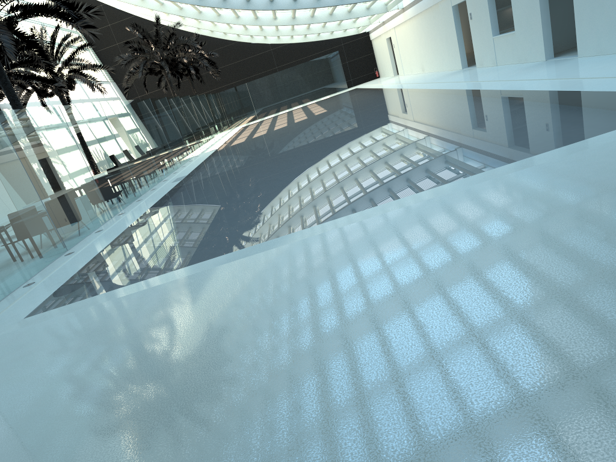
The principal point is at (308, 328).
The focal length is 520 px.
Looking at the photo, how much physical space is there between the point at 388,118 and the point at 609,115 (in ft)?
26.2

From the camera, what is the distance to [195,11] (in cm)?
2667

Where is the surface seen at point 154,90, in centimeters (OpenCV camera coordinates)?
(-1155, -1796, 3957)

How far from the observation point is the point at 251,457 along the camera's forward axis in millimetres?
2509

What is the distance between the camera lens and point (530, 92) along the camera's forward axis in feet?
34.0

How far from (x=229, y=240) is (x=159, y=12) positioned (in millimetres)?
31771

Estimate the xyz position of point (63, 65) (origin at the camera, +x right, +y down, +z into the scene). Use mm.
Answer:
(-10551, -11336, 22630)

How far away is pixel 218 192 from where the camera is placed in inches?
449

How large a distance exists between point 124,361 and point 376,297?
202 cm

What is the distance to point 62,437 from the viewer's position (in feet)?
10.8

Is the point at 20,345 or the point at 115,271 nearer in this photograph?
the point at 20,345

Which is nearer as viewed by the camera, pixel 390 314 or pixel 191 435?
pixel 191 435

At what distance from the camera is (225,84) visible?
1558 inches

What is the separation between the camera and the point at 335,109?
2399cm

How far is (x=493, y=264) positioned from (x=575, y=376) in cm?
145

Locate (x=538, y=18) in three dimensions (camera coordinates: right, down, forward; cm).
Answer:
(610, -819, 1388)

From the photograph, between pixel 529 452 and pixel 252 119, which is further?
pixel 252 119

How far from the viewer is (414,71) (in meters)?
28.8

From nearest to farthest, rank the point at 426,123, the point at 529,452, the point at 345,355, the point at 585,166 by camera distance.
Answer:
the point at 529,452
the point at 345,355
the point at 585,166
the point at 426,123

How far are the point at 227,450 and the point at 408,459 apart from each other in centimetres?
94

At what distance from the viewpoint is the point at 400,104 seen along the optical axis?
638 inches

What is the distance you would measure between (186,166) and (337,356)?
62.2ft

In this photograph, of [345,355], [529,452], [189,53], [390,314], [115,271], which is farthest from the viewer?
[189,53]
